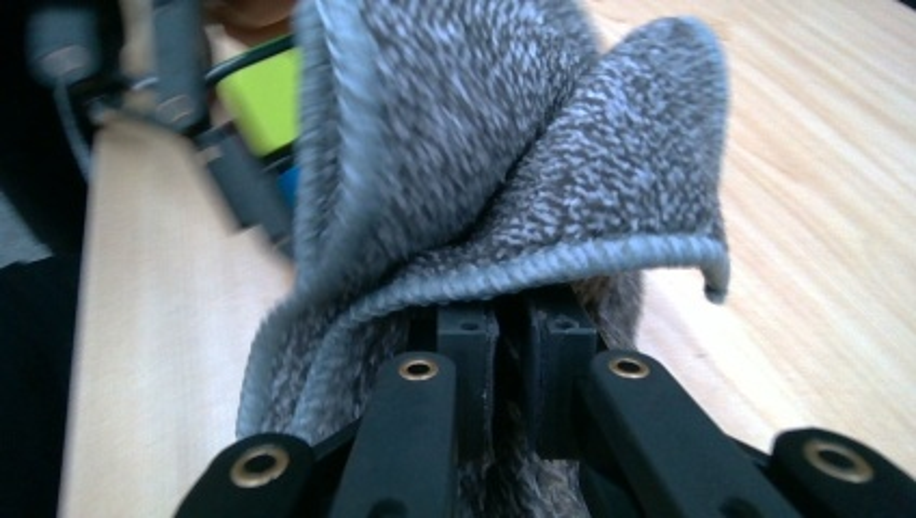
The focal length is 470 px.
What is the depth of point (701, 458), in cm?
5.1
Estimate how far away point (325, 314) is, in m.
0.091
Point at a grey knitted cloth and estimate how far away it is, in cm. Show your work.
Position in the image: (485, 162)
Endpoints: (294, 222), (720, 222)
Span in the image = 720 − 294 = 426 px
Actual span ≈ 7.9 cm
Depth = focal length × actual span ÷ span in the image = 470 × 7.9 ÷ 426 = 8.7 cm
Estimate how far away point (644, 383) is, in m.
0.065
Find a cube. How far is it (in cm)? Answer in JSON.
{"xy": [266, 98], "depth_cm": 11.2}
